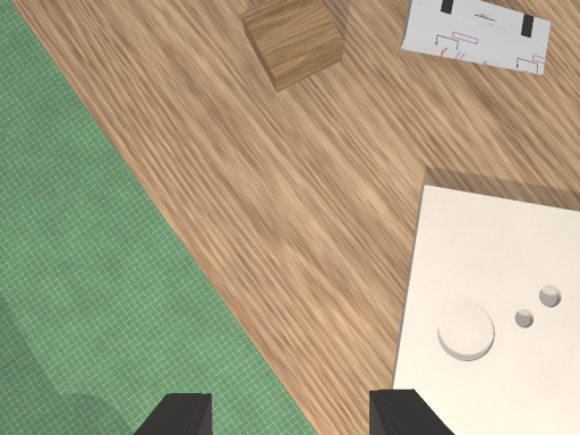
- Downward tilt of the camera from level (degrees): 82
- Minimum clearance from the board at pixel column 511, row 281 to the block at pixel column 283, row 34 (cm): 11.5
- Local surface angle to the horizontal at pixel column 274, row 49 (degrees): 0
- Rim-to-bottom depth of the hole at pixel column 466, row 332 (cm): 0.3
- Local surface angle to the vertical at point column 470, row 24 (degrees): 79
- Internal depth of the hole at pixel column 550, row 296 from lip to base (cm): 0.6
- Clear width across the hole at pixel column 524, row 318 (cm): 1.3
